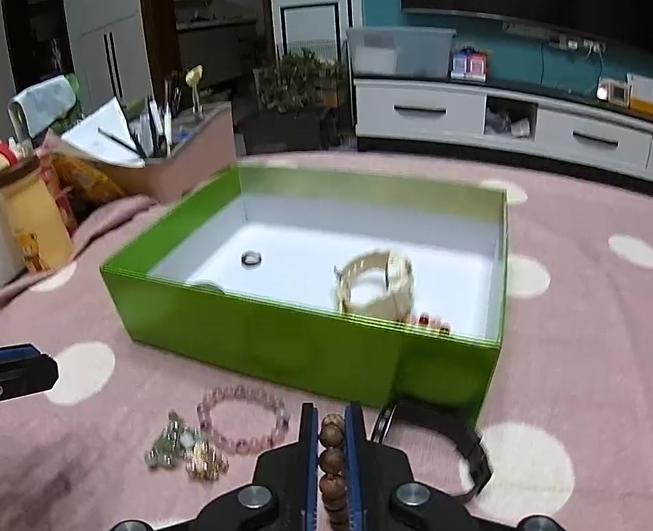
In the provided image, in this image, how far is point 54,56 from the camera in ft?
10.498

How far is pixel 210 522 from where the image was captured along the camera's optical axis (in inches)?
2.41

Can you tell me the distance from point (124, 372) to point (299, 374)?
0.145 meters

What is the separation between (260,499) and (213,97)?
12.133 ft

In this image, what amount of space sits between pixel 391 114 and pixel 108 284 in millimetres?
1752

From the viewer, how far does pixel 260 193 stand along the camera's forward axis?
1.428 feet

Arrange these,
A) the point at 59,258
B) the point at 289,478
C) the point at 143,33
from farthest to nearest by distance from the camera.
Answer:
the point at 143,33
the point at 59,258
the point at 289,478

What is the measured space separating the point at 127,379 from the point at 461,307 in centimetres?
26.9

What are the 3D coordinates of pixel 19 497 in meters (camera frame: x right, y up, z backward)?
(-0.209, -0.147, -0.186)

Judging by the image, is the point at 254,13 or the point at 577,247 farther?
the point at 254,13

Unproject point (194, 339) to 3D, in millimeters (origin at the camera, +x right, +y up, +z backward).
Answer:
(-91, -50, -273)

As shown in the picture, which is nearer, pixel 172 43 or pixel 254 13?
pixel 172 43

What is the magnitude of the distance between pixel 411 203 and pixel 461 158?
1.648 meters

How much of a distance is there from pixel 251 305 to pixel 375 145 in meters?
1.858

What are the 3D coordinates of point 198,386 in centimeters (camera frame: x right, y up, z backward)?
(-9.0, -8.3, -27.1)

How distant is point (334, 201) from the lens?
0.408m

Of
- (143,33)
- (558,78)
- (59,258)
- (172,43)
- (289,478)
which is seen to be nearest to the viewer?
(289,478)

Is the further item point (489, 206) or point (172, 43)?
point (172, 43)

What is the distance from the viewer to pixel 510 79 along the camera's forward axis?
1813mm

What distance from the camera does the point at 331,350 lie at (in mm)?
226

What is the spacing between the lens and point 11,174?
358 mm

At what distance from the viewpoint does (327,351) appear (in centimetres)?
22.7

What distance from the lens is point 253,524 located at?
6.5cm
